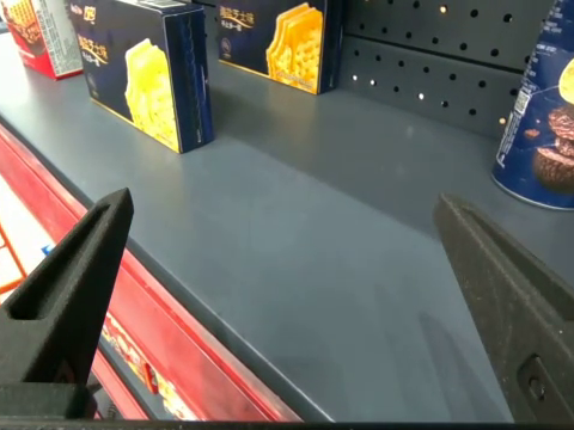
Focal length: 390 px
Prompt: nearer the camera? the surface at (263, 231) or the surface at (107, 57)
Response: The surface at (263, 231).

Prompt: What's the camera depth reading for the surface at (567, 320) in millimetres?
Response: 83 millimetres.

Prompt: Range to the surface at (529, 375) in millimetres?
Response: 84 millimetres.

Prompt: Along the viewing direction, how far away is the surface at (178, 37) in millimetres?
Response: 285 millimetres.

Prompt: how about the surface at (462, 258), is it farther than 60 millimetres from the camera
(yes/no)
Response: Yes.

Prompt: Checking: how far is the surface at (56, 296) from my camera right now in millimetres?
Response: 80 millimetres.

